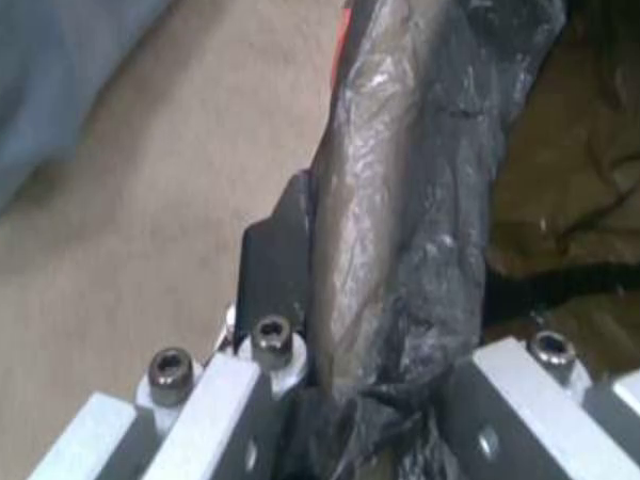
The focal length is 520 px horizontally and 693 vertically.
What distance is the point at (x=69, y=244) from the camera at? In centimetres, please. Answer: 50.0
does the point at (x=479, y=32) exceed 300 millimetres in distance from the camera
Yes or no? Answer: no
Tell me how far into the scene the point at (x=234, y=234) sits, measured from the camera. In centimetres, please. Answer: 57.4
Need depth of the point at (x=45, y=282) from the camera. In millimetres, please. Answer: 473
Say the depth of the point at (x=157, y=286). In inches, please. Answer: 20.1
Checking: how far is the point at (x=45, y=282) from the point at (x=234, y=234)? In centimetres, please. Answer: 19.4
